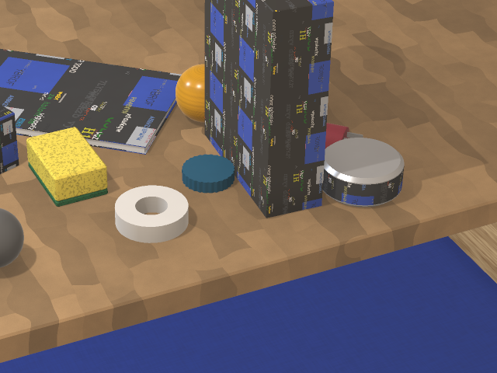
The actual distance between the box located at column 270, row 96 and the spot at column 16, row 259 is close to one foot.
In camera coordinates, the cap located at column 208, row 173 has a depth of five feet.
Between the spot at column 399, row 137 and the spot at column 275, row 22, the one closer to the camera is the spot at column 275, row 22.
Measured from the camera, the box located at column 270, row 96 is four feet away.
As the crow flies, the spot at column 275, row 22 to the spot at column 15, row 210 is one foot.
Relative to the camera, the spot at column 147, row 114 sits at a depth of five feet.
